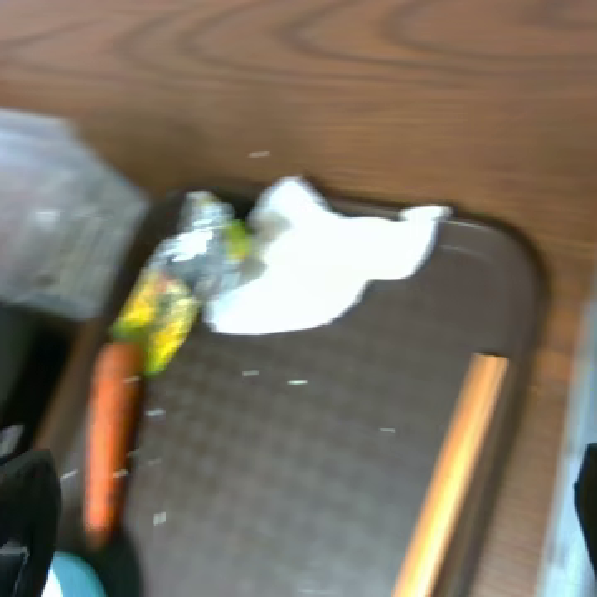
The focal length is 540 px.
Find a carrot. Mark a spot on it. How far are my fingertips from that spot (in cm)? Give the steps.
Where the fingertips would meet: pixel (318, 493), depth: about 9.5 cm
Carrot: pixel (116, 373), depth: about 36.7 cm
Ahead = object depth - fingertip depth = 36.7 - 9.5 = 27.2 cm
Right of the fingertips: about -13.8 cm
Down from the fingertips: about 1.9 cm
Straight-line distance = sqrt(ahead^2 + right^2 + down^2) = sqrt(27.2^2 + (-13.8)^2 + 1.9^2) = 30.6 cm
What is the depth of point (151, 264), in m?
0.415
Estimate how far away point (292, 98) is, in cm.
41.8
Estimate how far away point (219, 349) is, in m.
0.367
